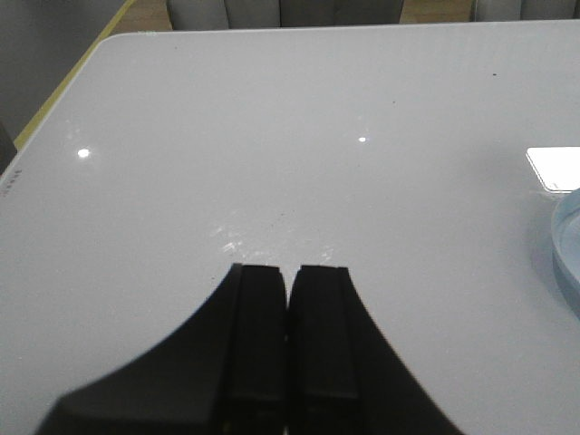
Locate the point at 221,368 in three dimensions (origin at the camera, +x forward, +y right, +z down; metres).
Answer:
(0.069, -0.011, 0.027)

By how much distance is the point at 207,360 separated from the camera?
0.071 metres

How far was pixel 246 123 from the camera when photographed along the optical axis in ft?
1.878

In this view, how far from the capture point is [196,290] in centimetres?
39.1

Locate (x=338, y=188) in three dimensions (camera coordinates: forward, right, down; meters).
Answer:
(0.476, 0.051, -0.009)

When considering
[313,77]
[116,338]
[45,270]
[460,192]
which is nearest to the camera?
[116,338]

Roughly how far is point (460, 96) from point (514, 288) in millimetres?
302

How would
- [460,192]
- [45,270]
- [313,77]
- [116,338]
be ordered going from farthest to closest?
1. [313,77]
2. [460,192]
3. [45,270]
4. [116,338]

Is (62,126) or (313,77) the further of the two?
(313,77)

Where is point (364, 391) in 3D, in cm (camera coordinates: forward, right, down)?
(6.9, 1.1, 3.0)

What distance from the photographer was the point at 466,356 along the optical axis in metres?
0.336

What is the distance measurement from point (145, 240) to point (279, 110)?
0.837 feet

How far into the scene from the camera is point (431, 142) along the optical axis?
20.60 inches

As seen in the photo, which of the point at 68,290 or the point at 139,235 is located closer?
the point at 68,290

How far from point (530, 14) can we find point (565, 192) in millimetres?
591

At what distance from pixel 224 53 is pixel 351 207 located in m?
0.392

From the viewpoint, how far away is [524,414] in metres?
0.305

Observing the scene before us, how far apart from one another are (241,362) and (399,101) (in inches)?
22.04

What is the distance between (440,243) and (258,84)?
1.175 ft

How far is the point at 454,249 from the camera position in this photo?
0.409 m

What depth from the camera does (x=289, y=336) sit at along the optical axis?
0.092 m

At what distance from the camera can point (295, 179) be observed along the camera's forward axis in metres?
0.489
